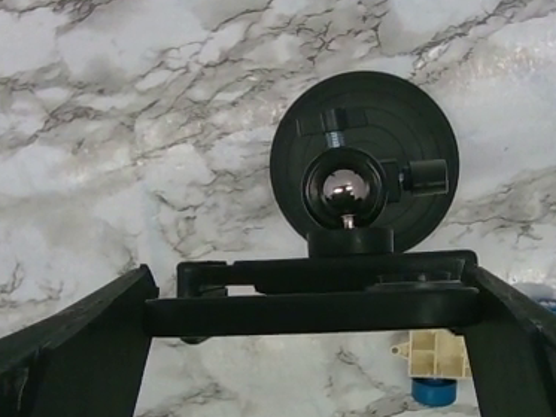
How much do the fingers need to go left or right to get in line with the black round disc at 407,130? 5.1 cm right
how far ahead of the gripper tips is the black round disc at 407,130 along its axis about 16.8 cm
